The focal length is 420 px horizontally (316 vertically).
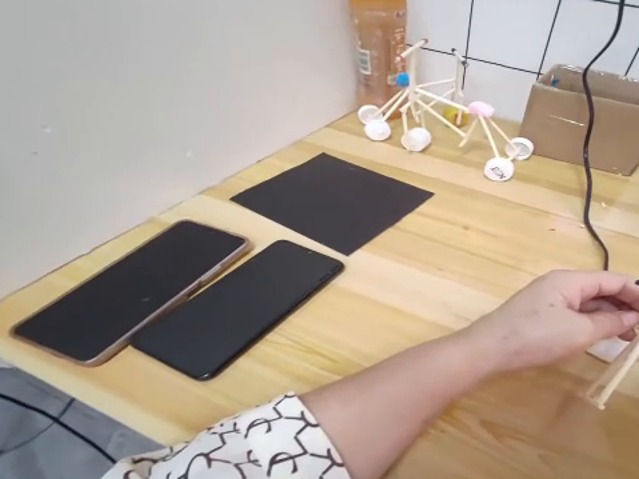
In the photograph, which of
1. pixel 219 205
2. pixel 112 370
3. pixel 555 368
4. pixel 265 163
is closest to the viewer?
pixel 555 368

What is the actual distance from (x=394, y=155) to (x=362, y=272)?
220mm

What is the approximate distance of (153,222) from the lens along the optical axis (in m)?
0.455

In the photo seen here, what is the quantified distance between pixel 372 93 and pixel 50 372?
0.487 meters

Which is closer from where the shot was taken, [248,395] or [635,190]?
[248,395]

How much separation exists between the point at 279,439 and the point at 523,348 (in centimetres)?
13.3

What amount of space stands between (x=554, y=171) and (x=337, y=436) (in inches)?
16.77

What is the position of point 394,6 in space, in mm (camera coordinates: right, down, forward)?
(81, -318, 462)

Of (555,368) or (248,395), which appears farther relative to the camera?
(248,395)

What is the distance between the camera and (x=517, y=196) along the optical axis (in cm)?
41.7

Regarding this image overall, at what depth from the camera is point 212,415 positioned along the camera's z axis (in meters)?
0.287

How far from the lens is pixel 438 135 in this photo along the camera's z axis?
0.537m

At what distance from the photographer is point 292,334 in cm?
32.9

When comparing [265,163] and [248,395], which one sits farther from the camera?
[265,163]

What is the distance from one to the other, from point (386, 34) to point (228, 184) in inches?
10.75

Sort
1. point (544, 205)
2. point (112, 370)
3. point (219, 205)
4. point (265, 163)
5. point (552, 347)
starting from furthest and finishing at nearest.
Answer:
point (265, 163) → point (219, 205) → point (544, 205) → point (112, 370) → point (552, 347)

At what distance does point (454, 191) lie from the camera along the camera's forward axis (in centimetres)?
43.4

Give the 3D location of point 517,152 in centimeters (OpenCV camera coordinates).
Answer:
(22.7, -13.8, 46.0)

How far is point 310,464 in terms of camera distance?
0.193 metres

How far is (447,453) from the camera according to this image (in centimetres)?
23.2

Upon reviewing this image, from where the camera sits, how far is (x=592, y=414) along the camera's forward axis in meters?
0.227

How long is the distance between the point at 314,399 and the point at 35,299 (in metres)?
0.271

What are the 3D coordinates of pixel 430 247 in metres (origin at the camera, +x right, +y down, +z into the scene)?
(0.101, 0.008, 0.379)
